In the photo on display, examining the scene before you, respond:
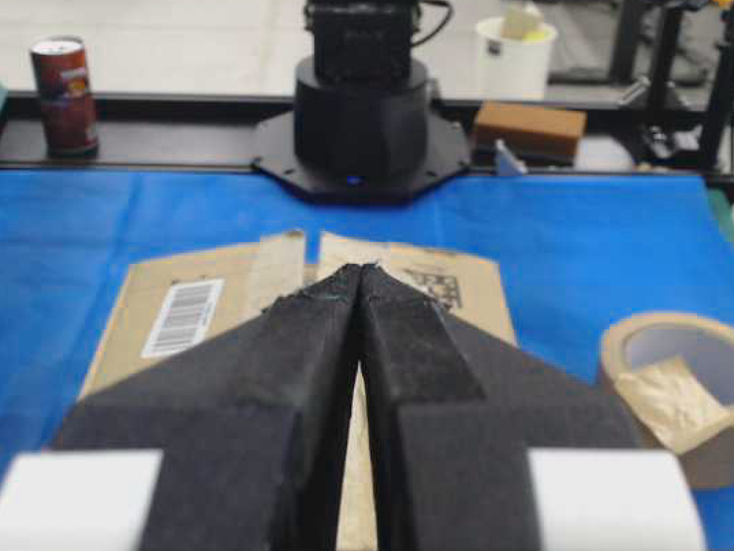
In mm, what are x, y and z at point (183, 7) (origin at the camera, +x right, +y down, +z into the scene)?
(-679, -994, 3199)

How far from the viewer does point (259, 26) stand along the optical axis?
3.054m

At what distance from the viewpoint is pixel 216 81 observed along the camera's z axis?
2.627m

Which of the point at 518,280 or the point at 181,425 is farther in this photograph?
the point at 518,280

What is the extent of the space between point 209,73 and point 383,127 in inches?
81.08

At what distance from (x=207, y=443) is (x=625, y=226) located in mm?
715

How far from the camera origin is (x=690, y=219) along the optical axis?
75.7 centimetres

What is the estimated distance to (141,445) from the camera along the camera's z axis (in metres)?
0.070

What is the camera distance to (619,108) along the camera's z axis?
91.8 centimetres

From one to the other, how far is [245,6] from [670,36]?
8.505 ft

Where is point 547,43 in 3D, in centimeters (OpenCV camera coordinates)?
(49.2, -63.4, 237.0)

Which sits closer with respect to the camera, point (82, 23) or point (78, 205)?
point (78, 205)

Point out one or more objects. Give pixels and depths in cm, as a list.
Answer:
- white cup (515, 56): 236.3 cm
- brown block (532, 126): 85.2 cm
- red can (63, 92): 81.3 cm

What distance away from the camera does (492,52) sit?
2.380 metres

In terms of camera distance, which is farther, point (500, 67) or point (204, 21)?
point (204, 21)

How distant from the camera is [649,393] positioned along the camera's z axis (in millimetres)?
494

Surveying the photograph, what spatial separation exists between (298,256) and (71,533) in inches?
16.12

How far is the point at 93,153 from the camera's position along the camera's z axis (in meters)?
0.840
